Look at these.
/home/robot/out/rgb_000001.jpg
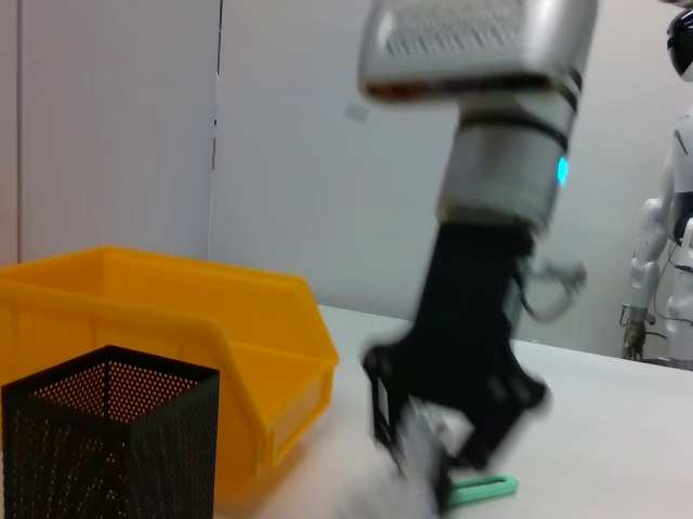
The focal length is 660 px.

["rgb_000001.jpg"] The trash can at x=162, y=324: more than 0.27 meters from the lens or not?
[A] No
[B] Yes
[B]
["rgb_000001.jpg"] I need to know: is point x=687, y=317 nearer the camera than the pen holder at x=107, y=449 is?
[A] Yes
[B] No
[B]
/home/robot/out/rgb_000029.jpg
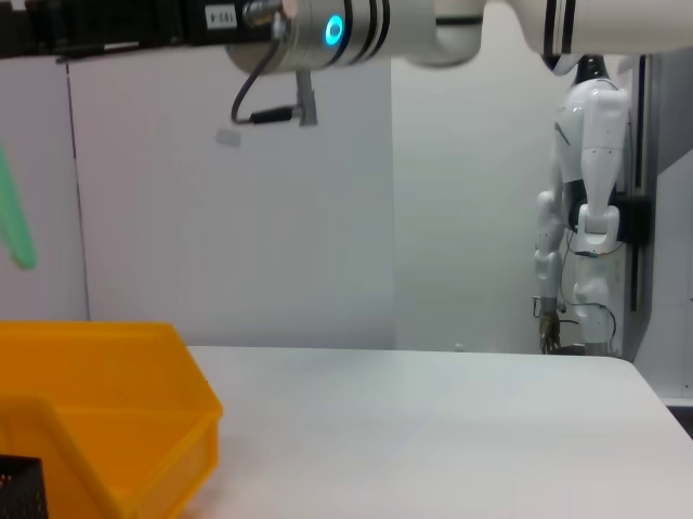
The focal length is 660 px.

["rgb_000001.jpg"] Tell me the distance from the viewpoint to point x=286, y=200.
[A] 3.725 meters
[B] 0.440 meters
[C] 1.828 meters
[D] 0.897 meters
[D]
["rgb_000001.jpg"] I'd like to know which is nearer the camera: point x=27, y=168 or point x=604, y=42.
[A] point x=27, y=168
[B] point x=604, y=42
[A]
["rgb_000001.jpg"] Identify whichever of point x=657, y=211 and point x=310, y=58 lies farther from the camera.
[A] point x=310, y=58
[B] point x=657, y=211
[B]
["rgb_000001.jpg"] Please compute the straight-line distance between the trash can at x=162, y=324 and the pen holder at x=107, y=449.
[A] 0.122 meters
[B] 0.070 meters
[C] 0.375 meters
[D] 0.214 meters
[A]
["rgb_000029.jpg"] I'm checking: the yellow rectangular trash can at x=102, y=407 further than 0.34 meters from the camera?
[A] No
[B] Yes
[B]
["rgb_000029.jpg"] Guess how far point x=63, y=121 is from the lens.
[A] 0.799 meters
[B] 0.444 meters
[A]
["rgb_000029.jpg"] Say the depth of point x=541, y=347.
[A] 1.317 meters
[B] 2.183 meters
[B]
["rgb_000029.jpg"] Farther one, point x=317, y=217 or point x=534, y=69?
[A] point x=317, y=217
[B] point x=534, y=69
[B]
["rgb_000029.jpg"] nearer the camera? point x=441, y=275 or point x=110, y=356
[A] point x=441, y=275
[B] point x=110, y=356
[B]
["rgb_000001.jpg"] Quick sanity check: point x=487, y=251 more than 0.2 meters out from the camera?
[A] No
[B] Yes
[B]
